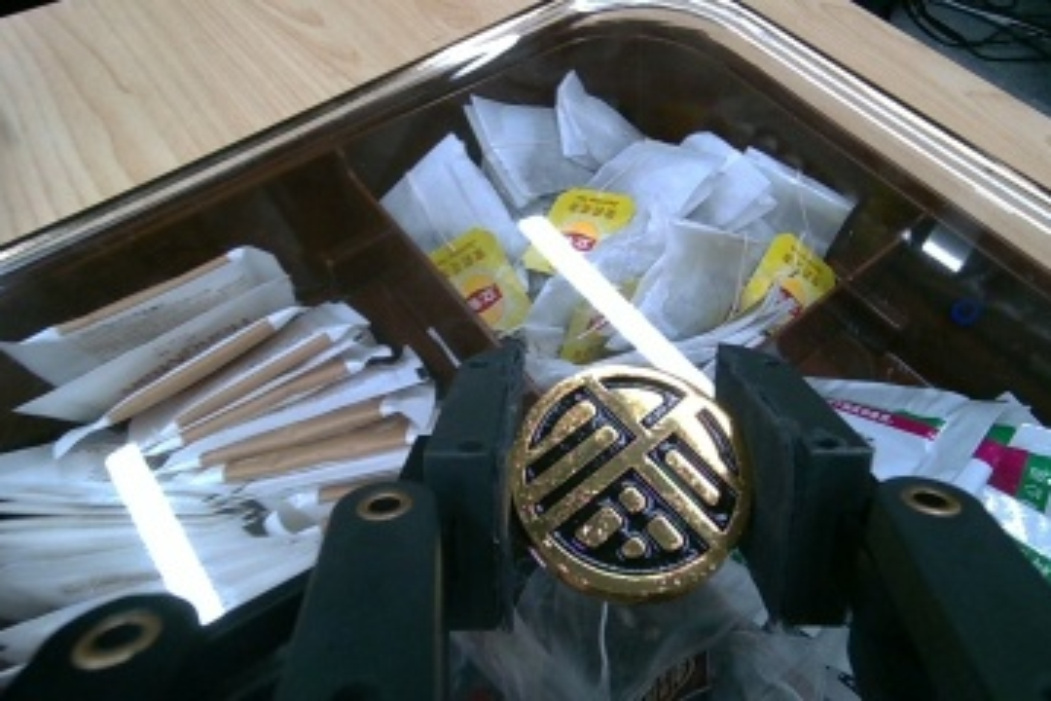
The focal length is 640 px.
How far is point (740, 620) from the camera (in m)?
0.125
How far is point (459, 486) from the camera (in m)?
0.070
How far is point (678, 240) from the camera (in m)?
0.178
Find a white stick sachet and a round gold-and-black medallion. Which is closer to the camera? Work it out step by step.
White stick sachet: at (91, 340), depth ≈ 16.0 cm
Round gold-and-black medallion: at (629, 474), depth ≈ 8.1 cm
Comparison: 8.1 < 16.0
Answer: round gold-and-black medallion
